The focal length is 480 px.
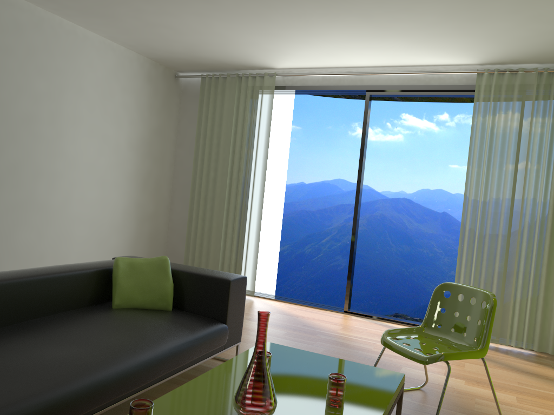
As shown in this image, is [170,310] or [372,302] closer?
[170,310]

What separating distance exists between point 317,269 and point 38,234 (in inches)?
307

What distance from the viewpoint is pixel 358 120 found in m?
11.3

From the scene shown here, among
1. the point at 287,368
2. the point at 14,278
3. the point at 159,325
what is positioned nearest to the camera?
the point at 287,368

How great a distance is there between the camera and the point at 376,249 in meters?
11.2

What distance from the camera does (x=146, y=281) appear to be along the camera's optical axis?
314cm

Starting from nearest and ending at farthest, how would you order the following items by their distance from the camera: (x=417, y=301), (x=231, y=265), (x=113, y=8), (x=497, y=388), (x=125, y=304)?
(x=125, y=304), (x=497, y=388), (x=113, y=8), (x=231, y=265), (x=417, y=301)

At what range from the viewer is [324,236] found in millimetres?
11423

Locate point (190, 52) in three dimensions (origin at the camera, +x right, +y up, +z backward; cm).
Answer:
(-92, 165, -510)

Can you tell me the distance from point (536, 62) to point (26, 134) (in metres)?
4.60

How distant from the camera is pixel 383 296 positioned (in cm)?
1114

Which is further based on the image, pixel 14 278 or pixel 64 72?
pixel 64 72

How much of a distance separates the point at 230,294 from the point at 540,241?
2.97m

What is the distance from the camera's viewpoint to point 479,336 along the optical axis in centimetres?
274

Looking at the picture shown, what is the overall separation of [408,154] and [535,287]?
6946mm

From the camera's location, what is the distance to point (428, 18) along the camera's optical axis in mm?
3606

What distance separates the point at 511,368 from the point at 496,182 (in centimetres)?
167

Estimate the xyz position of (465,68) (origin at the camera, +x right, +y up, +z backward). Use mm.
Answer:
(1853, 1373, -4729)

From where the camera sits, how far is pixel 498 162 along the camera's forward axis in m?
4.49

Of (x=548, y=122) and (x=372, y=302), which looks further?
(x=372, y=302)

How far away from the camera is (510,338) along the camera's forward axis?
176 inches

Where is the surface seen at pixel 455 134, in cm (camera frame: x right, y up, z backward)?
(395, 162, -1063)

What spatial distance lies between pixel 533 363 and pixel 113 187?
4.39 m
